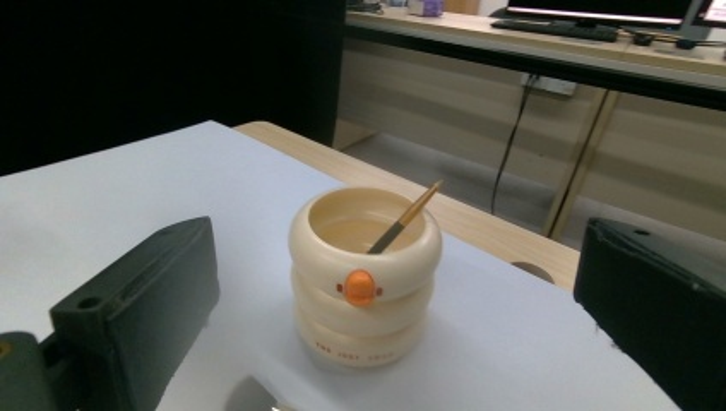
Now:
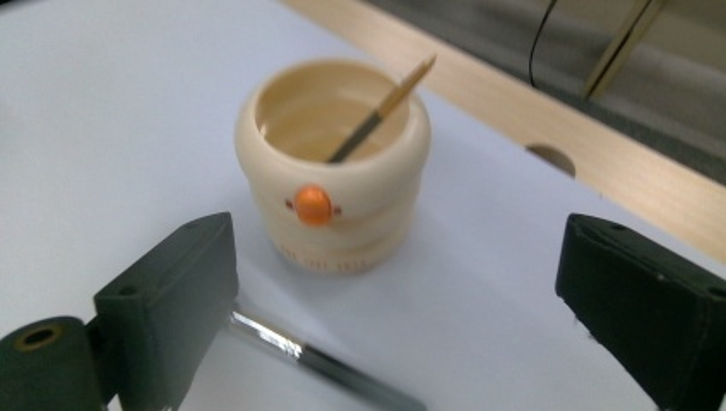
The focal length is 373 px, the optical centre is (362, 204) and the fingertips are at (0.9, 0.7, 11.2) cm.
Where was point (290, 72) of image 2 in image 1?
[331, 194]
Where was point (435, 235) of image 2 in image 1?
[447, 334]
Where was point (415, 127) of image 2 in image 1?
[430, 232]
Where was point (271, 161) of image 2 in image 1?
[325, 253]
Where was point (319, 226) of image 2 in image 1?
[361, 308]
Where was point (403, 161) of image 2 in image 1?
[424, 257]
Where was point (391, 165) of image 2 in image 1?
[416, 258]
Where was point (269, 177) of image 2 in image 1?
[322, 266]
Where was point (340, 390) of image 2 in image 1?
out of view
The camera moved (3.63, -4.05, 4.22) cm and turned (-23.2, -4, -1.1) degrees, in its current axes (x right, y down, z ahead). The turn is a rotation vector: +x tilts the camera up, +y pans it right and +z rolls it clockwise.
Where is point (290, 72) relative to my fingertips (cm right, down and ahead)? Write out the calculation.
Match in image 1: (331, 194)
Lens distortion: small
With the camera's turn undone = (331, 194) rotated by (23.2, 4, 1.1) degrees = (357, 32)
Shift in x = 357 - 290 = 67 px
Pixels from centre = 357 - 362 = -5 px
Depth = (focal length * move right - pixels from centre * move ahead) / shift = (373 * 3.63 - (-5) * 4.22) / 67 = (1353.99 - (-21.1)) / 67 = 1375.09 / 67 = 20.5 cm
Right of the camera = (x - centre x) * depth / focal length = (290 - 362) * 20.5 / 373 = -4.0 cm
Down from the camera = (y - centre y) * depth / focal length = (72 - 204) * 20.5 / 373 = -7.3 cm
Offset = (right, down, depth) - fingertips = (-4.0, -7.3, 20.5) - (0.9, 0.7, 11.2) = (-4.9, -8.0, 9.3) cm
Is that point where the fingertips would close? no
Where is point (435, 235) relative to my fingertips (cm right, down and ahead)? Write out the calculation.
Match in image 1: (447, 334)
Lens distortion: small
With the camera's turn undone = (447, 334) rotated by (23.2, 4, 1.1) degrees = (469, 181)
Shift in y = 181 - 235 = -54 px
Pixels from centre = 181 - 204 = -23 px
Depth = (focal length * move down - pixels from centre * move ahead) / shift = (373 * (-4.05) - (-23) * 4.22) / (-54) = (-1510.65 - (-97.06)) / (-54) = -1413.59 / (-54) = 26.2 cm
Right of the camera = (x - centre x) * depth / focal length = (435 - 362) * 26.2 / 373 = 5.1 cm
Down from the camera = (y - centre y) * depth / focal length = (235 - 204) * 26.2 / 373 = 2.2 cm
Offset = (right, down, depth) - fingertips = (5.1, 2.2, 26.2) - (0.9, 0.7, 11.2) = (4.2, 1.5, 15.0) cm
Is that point where the fingertips would close? no
